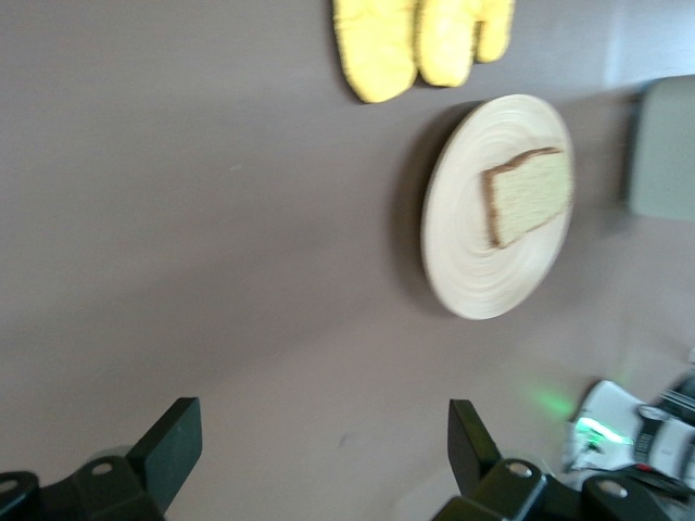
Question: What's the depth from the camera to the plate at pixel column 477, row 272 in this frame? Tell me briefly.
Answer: Approximately 59.9 cm.

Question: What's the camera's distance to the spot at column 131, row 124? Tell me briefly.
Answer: Estimated at 33.2 cm.

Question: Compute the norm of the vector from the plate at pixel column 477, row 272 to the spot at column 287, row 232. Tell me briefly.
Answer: About 29.9 cm, straight-line.

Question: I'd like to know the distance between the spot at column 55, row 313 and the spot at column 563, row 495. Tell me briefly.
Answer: Approximately 36.9 cm.

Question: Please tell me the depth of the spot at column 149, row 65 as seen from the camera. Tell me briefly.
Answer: Roughly 32.8 cm from the viewpoint.

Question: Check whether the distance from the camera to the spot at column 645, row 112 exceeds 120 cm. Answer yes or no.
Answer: No.

